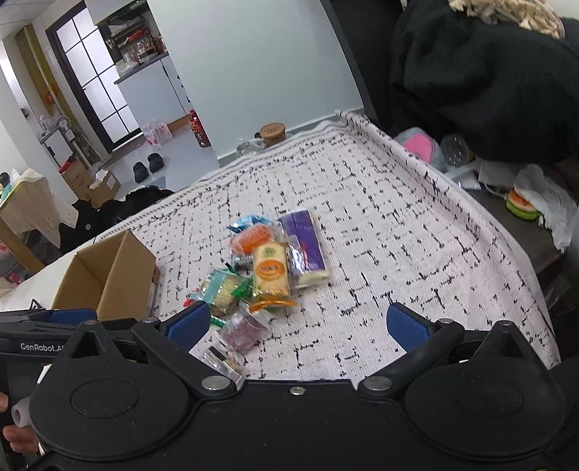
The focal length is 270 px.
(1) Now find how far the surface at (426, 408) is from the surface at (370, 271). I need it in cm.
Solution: about 28.1 centimetres
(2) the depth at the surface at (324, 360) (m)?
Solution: about 0.264 metres
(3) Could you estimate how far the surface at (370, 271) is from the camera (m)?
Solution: about 0.316 metres
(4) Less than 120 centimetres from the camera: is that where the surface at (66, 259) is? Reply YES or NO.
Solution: YES
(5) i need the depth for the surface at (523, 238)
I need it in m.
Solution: about 0.288 metres
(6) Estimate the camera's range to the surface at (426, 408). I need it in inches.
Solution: about 1.7 inches
